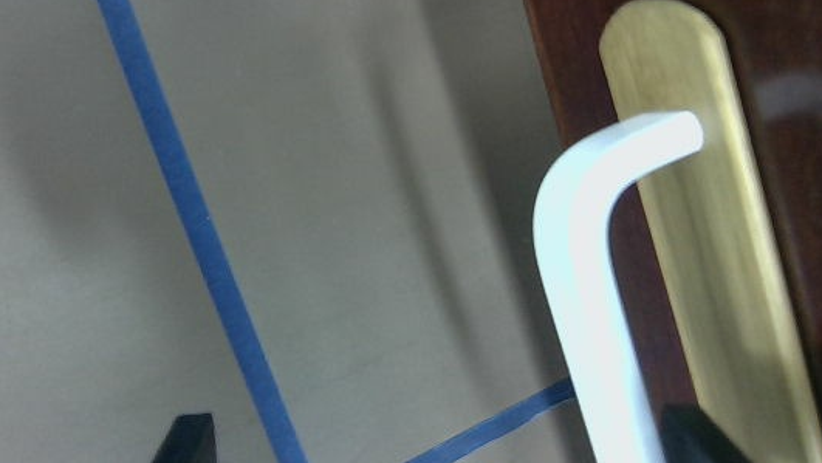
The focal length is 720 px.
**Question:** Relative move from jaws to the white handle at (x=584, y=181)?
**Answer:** The white handle at (x=584, y=181) is 1.1 inches to the right, 2.2 inches up and 0.5 inches back.

